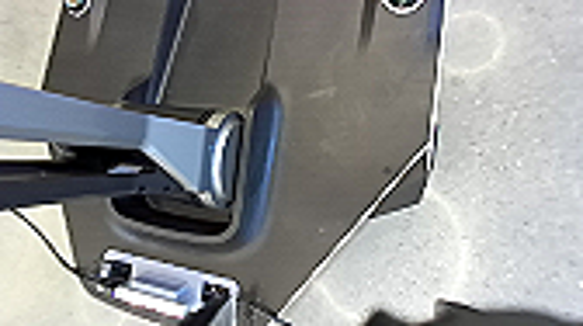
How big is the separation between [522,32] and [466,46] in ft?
0.323

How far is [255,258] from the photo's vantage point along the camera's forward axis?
1.307 feet

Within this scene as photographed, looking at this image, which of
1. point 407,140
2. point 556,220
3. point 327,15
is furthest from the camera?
point 556,220

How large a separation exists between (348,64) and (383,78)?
49 millimetres

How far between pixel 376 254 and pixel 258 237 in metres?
0.369

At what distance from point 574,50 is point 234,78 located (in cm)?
62.7

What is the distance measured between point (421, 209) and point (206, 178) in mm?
484

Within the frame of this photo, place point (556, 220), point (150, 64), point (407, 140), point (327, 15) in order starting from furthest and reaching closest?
point (556, 220) → point (150, 64) → point (327, 15) → point (407, 140)

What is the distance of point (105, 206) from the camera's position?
0.454m

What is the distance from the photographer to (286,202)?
15.65 inches

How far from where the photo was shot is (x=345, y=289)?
687mm

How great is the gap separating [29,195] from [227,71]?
0.330 m

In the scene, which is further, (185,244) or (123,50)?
(123,50)

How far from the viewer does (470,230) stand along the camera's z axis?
2.072 ft

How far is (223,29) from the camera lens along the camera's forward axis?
50.6 cm

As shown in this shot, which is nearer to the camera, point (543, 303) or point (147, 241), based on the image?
point (147, 241)

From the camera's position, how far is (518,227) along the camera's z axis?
0.610 meters

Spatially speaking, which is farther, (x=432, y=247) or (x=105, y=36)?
(x=432, y=247)

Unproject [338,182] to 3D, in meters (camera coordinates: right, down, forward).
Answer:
(0.059, 0.024, 0.388)

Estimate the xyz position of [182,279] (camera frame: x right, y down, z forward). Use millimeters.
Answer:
(-148, 159, 426)

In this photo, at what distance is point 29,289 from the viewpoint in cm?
94.8

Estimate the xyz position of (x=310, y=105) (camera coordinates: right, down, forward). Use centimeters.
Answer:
(2.6, -7.5, 41.1)

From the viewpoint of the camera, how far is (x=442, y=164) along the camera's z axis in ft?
2.097
